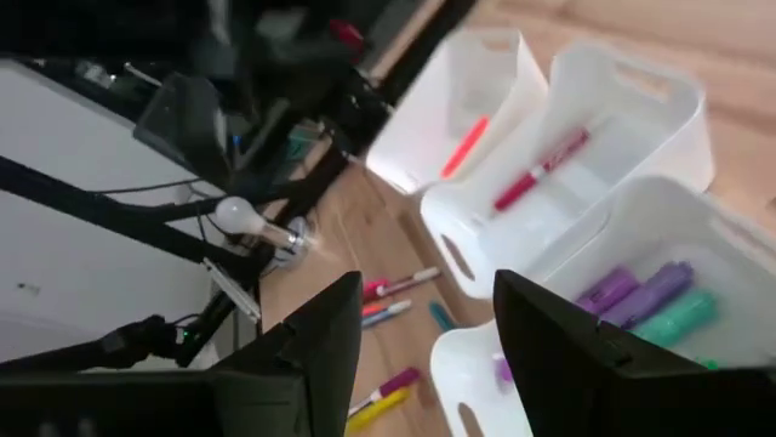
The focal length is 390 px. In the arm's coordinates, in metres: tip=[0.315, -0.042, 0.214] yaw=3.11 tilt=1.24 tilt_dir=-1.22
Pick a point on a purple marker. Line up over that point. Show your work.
Purple marker: at (669, 283)
Where the gripper would land: (701, 425)
Offset right in the image ~ 0.023 m, ignoring height (the point only appears left of the landing spot because of the viewpoint)
Offset up in the image ~ 0.074 m
Image right, in the arm's axes = (cos(yaw), sin(yaw)) = (cos(3.11), sin(3.11)) = (-1.000, 0.032)
Image up, in the arm's axes = (-sin(yaw), cos(yaw)) = (-0.032, -1.000)
Move = offset right * image right + offset up * image up = 0.023 * (-1.000, 0.032) + 0.074 * (-0.032, -1.000) = (-0.025, -0.073) m
Goal = tip + move = (0.315, -0.042) + (-0.025, -0.073) = (0.290, -0.115) m
Distance to move = sqrt((-0.025)**2 + (-0.073)**2) = 0.077 m
Already lined up (within 0.02 m)? 0.077 >= 0.02, so no
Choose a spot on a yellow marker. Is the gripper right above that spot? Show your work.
Yellow marker: at (365, 416)
Where the gripper would land: (701, 425)
Offset right in the image ~ -0.276 m
Offset up in the image ~ 0.049 m
Image right, in the arm's axes = (cos(yaw), sin(yaw)) = (cos(3.11), sin(3.11)) = (-1.000, 0.032)
Image up, in the arm's axes = (-sin(yaw), cos(yaw)) = (-0.032, -1.000)
Move = offset right * image right + offset up * image up = -0.276 * (-1.000, 0.032) + 0.049 * (-0.032, -1.000) = (0.274, -0.058) m
Goal = tip + move = (0.315, -0.042) + (0.274, -0.058) = (0.589, -0.100) m
Distance to move = sqrt(0.274**2 + (-0.058)**2) = 0.280 m
Lined up (within 0.02 m)? 0.280 >= 0.02, so no
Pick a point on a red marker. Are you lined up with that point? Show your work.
Red marker: at (572, 143)
Where the gripper would land: (701, 425)
Offset right in the image ~ 0.005 m, ignoring height (the point only appears left of the landing spot because of the viewpoint)
Offset up in the image ~ 0.229 m
Image right, in the arm's axes = (cos(yaw), sin(yaw)) = (cos(3.11), sin(3.11)) = (-1.000, 0.032)
Image up, in the arm's axes = (-sin(yaw), cos(yaw)) = (-0.032, -1.000)
Move = offset right * image right + offset up * image up = 0.005 * (-1.000, 0.032) + 0.229 * (-0.032, -1.000) = (-0.012, -0.229) m
Goal = tip + move = (0.315, -0.042) + (-0.012, -0.229) = (0.303, -0.271) m
Distance to move = sqrt((-0.012)**2 + (-0.229)**2) = 0.229 m
Lined up (within 0.02 m)? 0.229 >= 0.02, so no
